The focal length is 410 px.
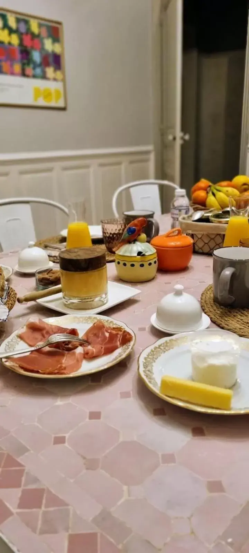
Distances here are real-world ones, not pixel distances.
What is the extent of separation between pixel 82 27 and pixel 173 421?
347 cm

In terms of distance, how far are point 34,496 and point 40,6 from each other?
11.0 ft

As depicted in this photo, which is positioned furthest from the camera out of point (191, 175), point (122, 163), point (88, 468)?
point (191, 175)

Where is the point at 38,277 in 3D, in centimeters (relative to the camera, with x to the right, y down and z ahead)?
(-24, 0, 112)

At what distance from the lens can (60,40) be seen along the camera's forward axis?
311cm

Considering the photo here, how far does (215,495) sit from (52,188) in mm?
3118

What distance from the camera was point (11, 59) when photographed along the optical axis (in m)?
2.86

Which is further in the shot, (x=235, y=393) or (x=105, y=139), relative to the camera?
(x=105, y=139)

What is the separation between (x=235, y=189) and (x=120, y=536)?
149cm

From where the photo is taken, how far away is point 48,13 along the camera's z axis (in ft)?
9.90

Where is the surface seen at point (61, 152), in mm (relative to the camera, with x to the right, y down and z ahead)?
(-512, -1003, 3299)

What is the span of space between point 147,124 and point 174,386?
376 cm

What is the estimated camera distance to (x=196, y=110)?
16.9 feet

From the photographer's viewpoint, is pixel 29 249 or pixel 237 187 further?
pixel 237 187

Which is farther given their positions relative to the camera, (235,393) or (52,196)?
(52,196)

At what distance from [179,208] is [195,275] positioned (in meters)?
0.45

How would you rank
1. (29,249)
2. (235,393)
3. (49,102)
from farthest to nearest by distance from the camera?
(49,102)
(29,249)
(235,393)

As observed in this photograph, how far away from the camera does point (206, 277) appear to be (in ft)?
3.99

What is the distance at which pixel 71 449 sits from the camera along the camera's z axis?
0.55 m

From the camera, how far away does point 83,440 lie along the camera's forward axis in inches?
22.2

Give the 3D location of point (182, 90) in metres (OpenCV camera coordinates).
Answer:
(0.70, -2.27, 4.97)

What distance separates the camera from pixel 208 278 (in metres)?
1.21

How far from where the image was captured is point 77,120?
3383mm
